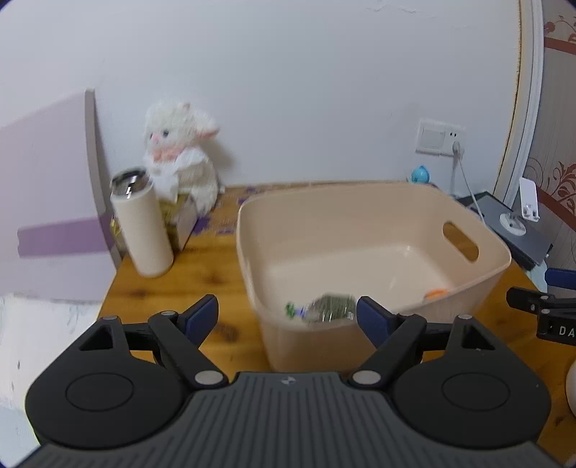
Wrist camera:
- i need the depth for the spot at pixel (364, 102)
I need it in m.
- It's about 0.542m away.
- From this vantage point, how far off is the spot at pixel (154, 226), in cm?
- I'd say 33.7cm.
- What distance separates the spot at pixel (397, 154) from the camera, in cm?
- It's about 62.7cm away.
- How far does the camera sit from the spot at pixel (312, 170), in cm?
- Around 62.9cm.
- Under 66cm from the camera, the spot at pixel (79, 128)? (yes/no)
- Yes
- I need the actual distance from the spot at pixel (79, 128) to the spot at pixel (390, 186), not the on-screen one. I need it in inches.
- I get 24.4in.
